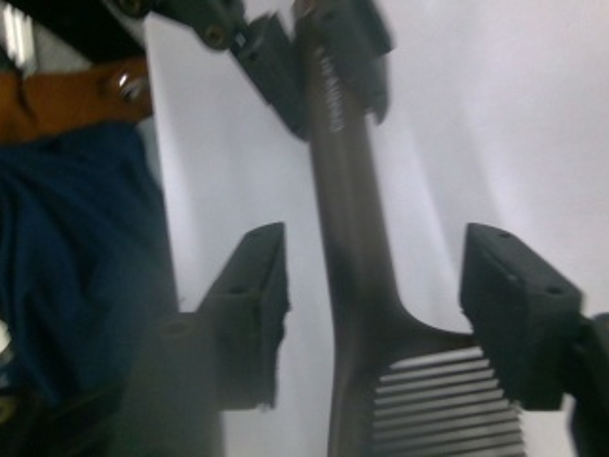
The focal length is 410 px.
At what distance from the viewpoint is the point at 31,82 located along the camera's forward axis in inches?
14.30

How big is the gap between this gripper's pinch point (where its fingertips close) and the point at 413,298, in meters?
0.059

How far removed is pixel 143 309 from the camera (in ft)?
0.937

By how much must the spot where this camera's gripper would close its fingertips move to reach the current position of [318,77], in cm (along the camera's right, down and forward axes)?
(-1.4, -5.3, 1.1)

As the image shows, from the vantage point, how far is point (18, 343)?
10.55 inches

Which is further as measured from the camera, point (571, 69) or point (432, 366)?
point (571, 69)

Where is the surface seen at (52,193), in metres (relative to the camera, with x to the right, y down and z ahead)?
(-0.181, -0.025, 0.311)

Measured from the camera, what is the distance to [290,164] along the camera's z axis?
0.183 metres

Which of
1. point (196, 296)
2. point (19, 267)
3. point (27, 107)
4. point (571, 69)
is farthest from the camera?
point (27, 107)

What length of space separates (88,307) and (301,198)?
0.188m

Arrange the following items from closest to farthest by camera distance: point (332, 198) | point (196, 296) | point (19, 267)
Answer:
point (332, 198) < point (196, 296) < point (19, 267)

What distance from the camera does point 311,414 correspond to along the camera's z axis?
6.77 inches

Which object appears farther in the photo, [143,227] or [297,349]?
[143,227]

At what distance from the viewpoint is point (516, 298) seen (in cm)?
6.9

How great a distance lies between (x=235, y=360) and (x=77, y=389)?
0.262 meters

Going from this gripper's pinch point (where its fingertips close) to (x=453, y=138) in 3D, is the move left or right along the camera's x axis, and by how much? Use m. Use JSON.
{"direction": "right", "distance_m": 0.041}

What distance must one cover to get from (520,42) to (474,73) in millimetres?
20

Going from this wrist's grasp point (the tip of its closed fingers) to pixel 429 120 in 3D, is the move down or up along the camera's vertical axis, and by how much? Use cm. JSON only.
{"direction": "up", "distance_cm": 5.2}

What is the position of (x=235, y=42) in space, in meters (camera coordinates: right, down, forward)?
(-0.020, -0.053, 0.120)

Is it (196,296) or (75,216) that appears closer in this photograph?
(196,296)

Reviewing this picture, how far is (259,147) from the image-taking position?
0.622 feet

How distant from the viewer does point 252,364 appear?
0.231 feet

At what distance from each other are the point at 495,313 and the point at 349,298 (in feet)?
0.097

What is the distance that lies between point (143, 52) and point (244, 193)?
315mm

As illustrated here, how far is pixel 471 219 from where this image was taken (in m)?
0.156

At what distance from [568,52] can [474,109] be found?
1.54 inches

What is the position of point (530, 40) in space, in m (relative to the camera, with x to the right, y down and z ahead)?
(0.088, -0.073, 0.153)
